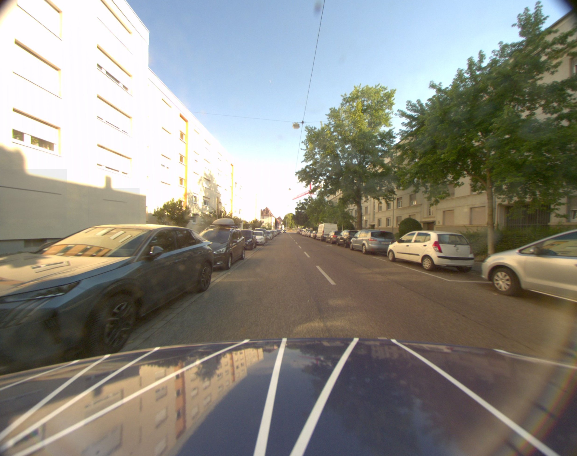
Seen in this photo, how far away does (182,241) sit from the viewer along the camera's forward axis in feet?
15.2

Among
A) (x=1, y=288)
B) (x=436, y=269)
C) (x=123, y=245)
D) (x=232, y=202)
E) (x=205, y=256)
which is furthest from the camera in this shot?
(x=232, y=202)

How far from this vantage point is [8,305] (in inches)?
76.0

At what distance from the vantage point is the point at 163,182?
21625mm

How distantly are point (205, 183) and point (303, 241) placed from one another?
17.1 meters

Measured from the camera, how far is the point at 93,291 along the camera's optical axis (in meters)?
2.40

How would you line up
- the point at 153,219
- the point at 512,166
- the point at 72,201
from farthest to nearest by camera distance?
the point at 153,219 > the point at 72,201 > the point at 512,166

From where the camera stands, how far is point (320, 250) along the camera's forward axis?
15554 millimetres

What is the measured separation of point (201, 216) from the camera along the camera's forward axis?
28.4 m

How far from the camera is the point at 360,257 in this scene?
12336mm

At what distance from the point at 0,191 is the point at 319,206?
5089 cm

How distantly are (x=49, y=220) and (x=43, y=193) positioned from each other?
4.05 ft

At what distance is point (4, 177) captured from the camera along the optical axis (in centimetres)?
809

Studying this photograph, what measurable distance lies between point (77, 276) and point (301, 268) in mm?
7270

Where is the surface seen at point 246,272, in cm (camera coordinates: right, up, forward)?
(-172, -178, 848)

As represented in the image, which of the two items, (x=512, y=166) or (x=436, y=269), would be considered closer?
(x=436, y=269)

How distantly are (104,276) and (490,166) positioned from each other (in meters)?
13.7

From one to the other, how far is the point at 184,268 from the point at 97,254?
1590 mm

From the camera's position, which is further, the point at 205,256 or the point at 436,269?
the point at 436,269

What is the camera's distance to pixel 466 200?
21.9 metres

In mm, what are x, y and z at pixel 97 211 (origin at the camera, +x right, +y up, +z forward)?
(-11434, 994, 12447)

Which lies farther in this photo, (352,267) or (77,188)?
(77,188)

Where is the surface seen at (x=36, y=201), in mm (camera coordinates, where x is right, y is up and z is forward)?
(-11229, 1150, 9256)
